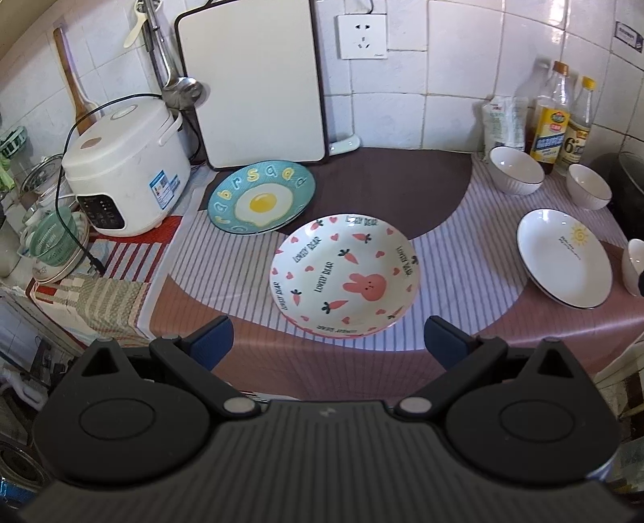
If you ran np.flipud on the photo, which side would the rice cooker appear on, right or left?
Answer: Left
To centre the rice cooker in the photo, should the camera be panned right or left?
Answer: Left
